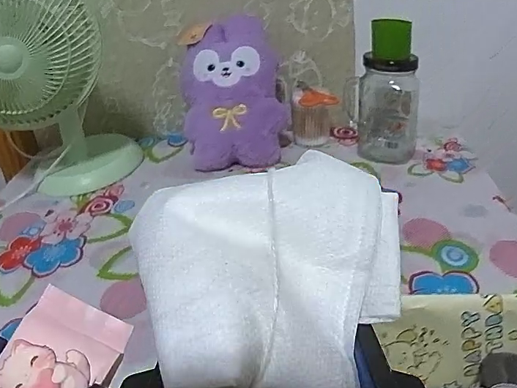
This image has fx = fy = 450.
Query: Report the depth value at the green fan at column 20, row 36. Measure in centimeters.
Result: 41.5 cm.
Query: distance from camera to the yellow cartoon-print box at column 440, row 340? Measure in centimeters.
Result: 24.7 cm.
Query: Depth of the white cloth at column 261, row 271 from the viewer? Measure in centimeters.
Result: 10.2 cm.
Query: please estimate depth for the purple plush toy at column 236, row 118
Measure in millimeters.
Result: 567 mm.
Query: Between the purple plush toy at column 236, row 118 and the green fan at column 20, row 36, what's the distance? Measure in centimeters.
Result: 28.9 cm.
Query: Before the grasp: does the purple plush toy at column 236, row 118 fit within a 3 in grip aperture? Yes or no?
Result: No.
